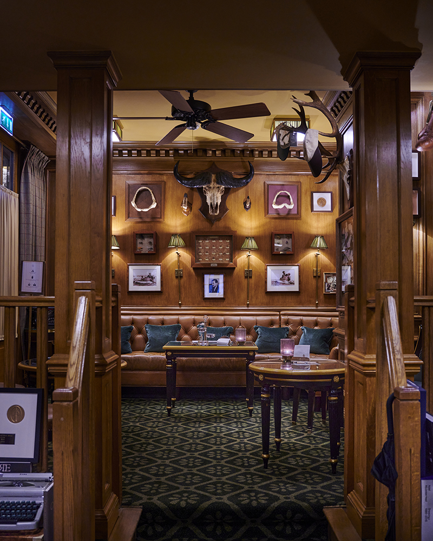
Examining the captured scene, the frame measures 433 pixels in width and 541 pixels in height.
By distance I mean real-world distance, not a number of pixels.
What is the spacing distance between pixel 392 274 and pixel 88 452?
200cm

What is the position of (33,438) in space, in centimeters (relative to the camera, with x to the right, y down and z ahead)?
(-101, 93, 254)

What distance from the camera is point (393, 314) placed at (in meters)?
2.19

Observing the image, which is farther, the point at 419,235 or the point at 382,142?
the point at 419,235

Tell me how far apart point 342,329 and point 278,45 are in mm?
3885

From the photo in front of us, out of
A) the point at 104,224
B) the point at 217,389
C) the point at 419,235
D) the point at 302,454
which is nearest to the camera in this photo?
the point at 104,224

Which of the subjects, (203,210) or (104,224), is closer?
(104,224)

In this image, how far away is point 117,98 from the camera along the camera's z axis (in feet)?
18.7

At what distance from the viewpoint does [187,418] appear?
5.37 metres

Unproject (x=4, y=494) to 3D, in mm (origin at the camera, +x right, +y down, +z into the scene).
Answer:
(-1049, 1105, 2277)

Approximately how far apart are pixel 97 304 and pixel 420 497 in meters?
1.90

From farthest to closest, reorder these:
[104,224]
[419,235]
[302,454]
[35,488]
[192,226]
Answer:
[192,226]
[419,235]
[302,454]
[104,224]
[35,488]

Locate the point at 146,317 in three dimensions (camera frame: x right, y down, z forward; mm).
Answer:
(-1094, 736, 7254)

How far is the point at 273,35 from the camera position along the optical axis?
107 inches

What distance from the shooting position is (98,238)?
2.80m

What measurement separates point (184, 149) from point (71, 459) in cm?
618

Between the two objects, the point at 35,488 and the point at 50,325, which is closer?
the point at 35,488

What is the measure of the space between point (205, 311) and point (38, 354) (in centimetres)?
466

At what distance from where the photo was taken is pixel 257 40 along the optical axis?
2773 mm

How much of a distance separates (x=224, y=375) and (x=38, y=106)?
13.6 ft

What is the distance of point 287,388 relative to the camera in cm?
591

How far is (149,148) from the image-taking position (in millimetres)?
7391

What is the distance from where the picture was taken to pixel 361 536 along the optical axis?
2615 mm
